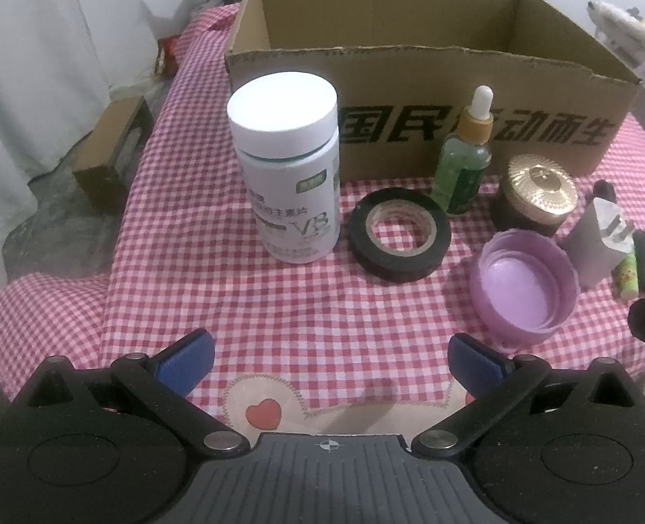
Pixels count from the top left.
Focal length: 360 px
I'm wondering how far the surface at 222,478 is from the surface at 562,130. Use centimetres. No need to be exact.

28

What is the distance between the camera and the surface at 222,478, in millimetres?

51

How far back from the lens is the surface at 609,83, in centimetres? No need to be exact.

17

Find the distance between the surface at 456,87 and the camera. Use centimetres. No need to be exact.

18

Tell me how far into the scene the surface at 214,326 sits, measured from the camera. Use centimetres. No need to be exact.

20

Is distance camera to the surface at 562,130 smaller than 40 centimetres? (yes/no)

Yes.

